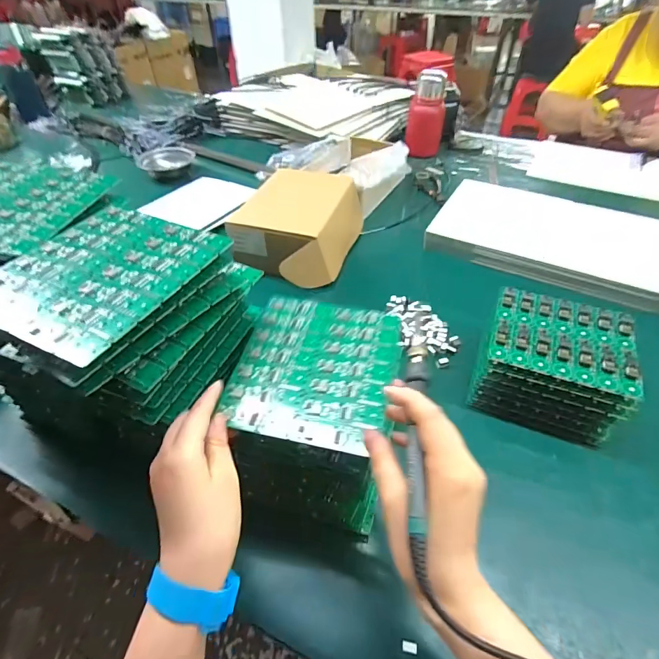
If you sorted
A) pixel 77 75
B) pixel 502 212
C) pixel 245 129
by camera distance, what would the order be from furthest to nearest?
pixel 77 75
pixel 245 129
pixel 502 212

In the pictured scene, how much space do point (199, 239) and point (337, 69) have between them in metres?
2.238

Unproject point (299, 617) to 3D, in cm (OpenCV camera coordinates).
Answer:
(-2.6, 24.8, 34.3)

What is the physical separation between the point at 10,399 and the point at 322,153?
707mm

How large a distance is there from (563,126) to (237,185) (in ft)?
3.028

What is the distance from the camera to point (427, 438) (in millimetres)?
260

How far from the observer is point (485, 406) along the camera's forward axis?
1.592ft

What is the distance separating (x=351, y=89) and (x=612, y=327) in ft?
3.083

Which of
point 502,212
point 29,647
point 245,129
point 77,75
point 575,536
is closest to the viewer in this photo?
point 575,536

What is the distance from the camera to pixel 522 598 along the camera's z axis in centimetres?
34.5

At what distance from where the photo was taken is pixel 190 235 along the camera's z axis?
1.109 ft

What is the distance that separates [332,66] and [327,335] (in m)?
2.244

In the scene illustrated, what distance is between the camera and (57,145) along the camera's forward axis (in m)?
1.140

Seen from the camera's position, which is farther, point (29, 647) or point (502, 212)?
point (29, 647)

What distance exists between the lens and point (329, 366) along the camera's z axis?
35.6cm

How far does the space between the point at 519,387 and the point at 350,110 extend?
87.1 cm

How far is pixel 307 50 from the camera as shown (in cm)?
242.0

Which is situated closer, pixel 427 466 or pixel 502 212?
pixel 427 466

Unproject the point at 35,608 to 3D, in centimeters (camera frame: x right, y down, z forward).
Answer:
(-66.6, 63.1, 90.0)

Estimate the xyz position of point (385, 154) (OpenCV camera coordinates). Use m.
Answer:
(0.113, -0.351, 0.801)

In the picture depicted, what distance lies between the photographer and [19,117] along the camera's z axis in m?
1.191

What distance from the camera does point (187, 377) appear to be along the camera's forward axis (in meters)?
0.334

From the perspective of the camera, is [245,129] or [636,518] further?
[245,129]
